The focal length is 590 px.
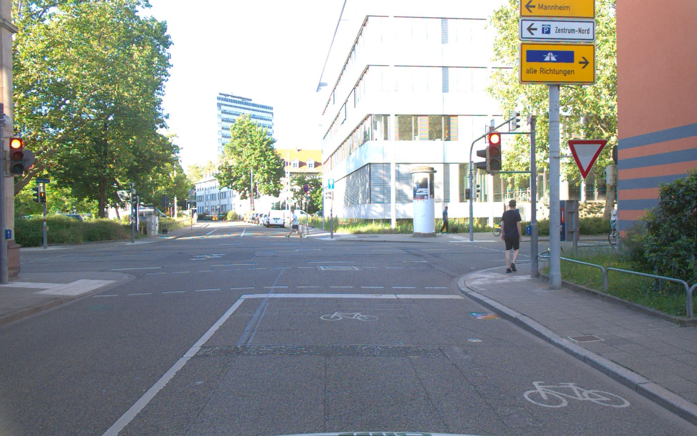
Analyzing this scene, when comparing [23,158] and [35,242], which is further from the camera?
[35,242]

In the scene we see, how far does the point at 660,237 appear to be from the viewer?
9.53 metres

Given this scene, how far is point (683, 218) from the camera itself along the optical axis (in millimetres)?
8994

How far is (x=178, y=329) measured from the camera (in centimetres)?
819

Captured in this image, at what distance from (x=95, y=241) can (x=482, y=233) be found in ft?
78.0

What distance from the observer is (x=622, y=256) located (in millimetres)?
11541

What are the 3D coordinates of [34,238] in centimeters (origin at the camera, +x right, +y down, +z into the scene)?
(-1756, 123, 3219)

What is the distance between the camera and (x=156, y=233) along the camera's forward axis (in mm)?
46065

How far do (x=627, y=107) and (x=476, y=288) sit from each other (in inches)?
328

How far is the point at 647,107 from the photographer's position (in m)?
16.0

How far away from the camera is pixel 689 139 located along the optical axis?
47.3 ft

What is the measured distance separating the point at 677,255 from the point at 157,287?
10471 mm

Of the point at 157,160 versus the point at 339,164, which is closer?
the point at 157,160

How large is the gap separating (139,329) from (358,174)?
4571 centimetres

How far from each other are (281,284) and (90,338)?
17.7 feet

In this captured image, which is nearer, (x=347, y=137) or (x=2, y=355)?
(x=2, y=355)

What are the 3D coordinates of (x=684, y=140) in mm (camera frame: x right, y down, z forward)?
(8223, -1767, 14606)

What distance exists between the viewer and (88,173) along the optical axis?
137 feet

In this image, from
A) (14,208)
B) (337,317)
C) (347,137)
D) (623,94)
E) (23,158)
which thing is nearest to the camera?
(337,317)

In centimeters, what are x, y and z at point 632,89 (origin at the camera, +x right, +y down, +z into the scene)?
(790, -338, 1664)

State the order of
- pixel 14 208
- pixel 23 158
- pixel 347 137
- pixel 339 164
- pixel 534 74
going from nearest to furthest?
pixel 534 74 → pixel 23 158 → pixel 14 208 → pixel 347 137 → pixel 339 164

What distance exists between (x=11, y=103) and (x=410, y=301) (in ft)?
35.9

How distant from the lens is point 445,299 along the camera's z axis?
11.0 m
